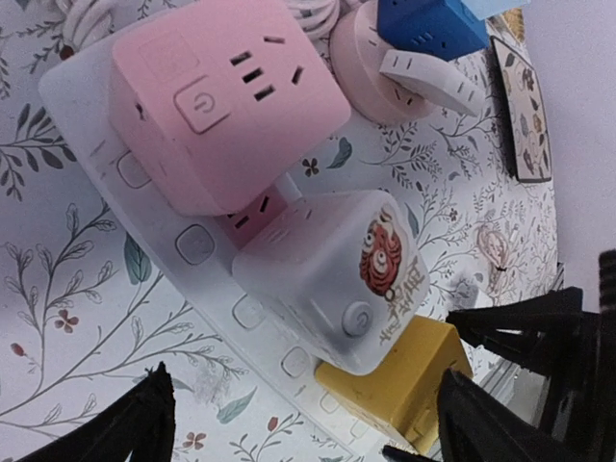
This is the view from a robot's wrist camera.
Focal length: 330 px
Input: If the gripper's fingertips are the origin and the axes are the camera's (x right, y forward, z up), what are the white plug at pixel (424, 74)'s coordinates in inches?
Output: 2.6, 2.7, 5.4
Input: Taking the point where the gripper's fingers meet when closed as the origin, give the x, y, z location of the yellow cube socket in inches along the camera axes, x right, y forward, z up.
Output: 1.6, 1.5, -1.1
